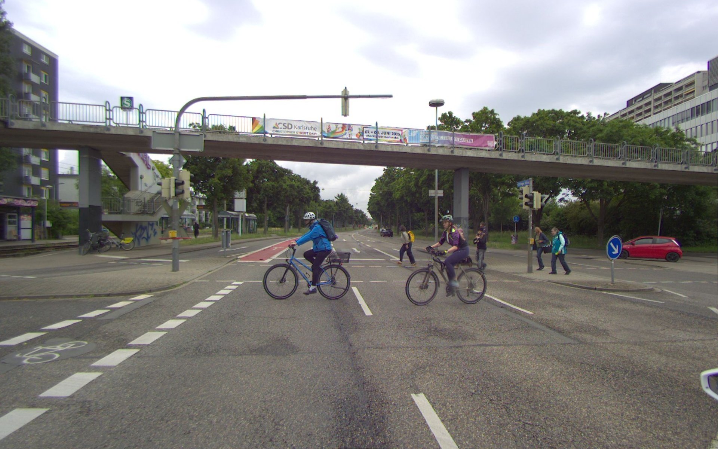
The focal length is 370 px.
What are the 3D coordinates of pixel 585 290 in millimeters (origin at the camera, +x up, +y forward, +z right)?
(-1501, 9025, 5480)

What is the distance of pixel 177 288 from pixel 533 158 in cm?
1937

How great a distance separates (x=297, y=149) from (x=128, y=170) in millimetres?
12041

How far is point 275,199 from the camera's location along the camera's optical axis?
50.6m

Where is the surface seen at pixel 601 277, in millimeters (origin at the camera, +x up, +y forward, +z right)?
(-1487, 11398, 7411)

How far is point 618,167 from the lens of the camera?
2255 cm

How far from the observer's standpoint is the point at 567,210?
46062 mm

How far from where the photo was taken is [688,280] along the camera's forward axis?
11.7 metres

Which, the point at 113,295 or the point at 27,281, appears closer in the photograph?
the point at 113,295

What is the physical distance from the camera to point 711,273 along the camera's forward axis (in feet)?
45.9

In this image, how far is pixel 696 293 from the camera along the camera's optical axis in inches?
351

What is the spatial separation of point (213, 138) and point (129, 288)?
11704 millimetres

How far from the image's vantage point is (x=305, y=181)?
6785 cm

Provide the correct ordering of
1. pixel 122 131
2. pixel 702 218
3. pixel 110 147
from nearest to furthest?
pixel 122 131, pixel 110 147, pixel 702 218

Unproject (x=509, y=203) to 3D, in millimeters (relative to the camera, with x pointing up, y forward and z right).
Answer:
(3322, 53315, 21402)

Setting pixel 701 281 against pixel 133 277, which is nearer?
pixel 133 277

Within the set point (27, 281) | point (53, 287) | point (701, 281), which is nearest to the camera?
point (53, 287)

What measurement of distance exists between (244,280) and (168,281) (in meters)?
1.74

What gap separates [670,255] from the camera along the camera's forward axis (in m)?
21.3

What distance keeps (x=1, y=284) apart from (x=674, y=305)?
14259mm

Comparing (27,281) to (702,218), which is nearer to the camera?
(27,281)

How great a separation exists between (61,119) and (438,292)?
738 inches

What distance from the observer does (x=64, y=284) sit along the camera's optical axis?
812 cm
